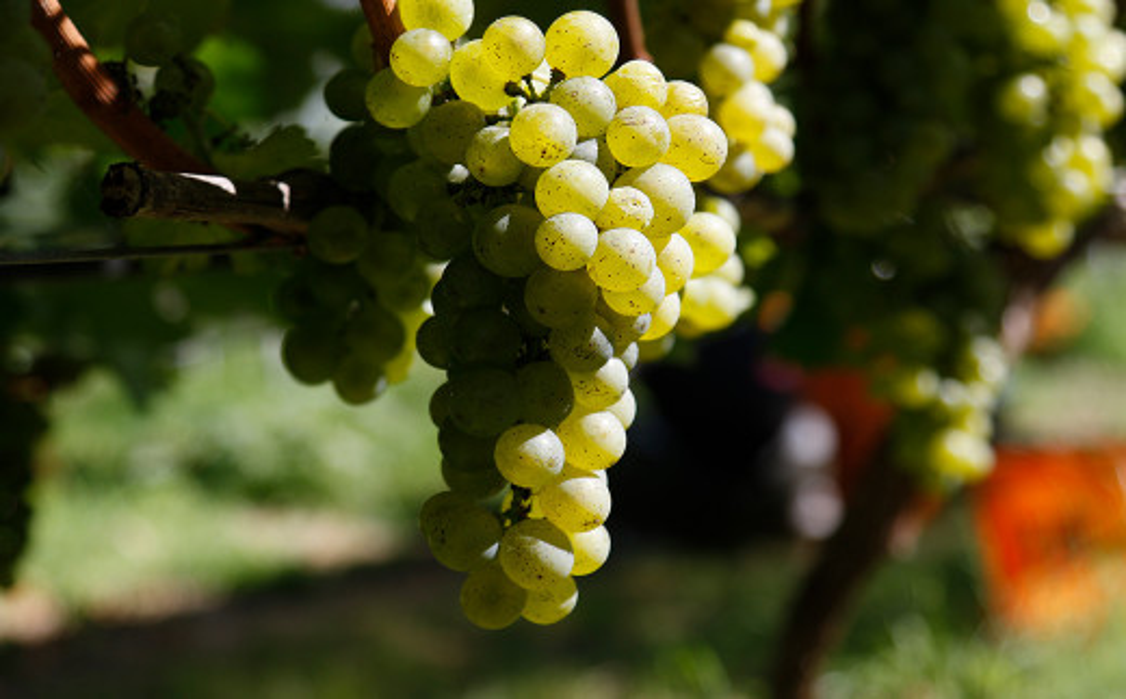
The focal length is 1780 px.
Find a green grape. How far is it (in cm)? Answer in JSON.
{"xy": [462, 535], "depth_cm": 34.7}
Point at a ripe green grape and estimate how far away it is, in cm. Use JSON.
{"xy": [581, 44], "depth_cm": 36.2}
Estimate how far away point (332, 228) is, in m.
0.39
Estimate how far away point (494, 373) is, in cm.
34.6
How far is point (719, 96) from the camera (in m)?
0.45
